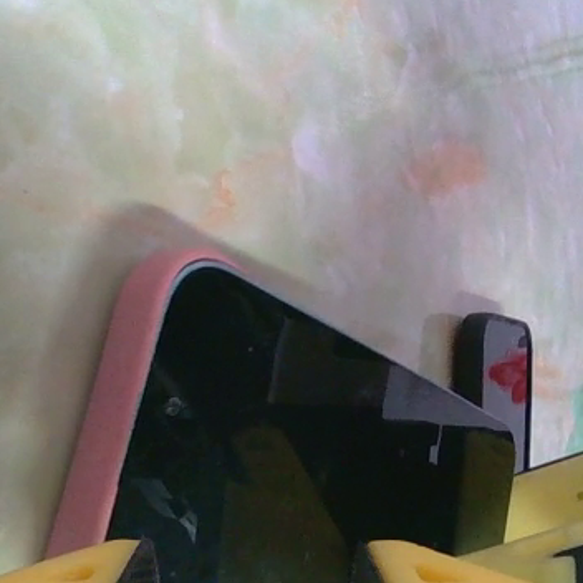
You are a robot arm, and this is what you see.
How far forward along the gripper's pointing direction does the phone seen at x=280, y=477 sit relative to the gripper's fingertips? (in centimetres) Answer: 3.2 centimetres
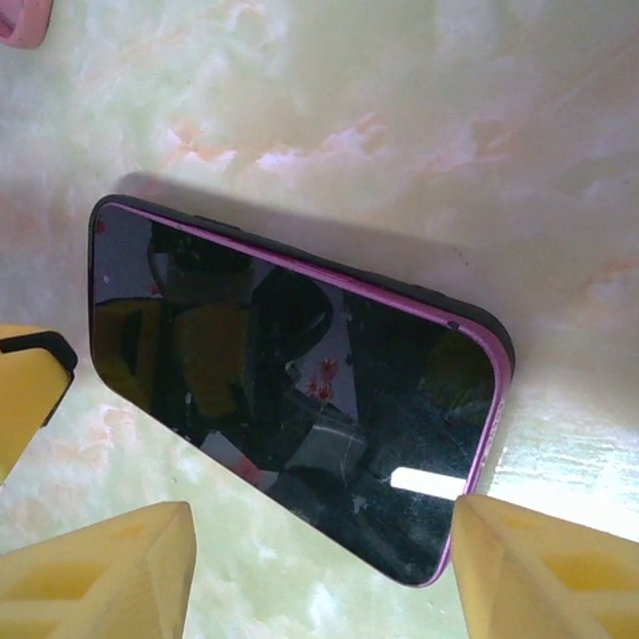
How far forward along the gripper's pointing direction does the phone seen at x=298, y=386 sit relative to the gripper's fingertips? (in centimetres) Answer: 5.2 centimetres
